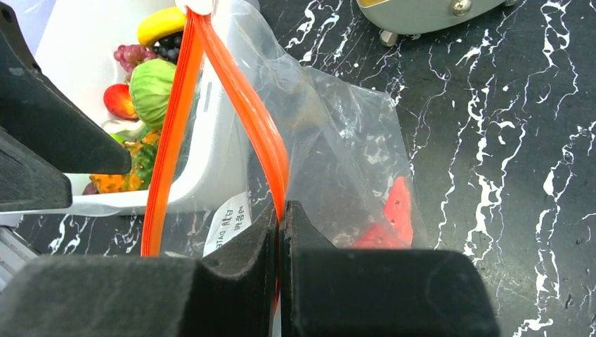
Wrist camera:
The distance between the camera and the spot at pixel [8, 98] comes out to 172 mm.
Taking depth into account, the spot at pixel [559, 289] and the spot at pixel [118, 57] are 655 mm apart.
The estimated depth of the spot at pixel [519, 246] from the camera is 304 mm.
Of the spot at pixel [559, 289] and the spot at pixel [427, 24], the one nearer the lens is the spot at pixel [559, 289].
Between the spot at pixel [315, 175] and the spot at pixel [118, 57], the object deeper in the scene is the spot at pixel [118, 57].
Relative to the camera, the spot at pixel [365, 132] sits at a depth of 378 mm.
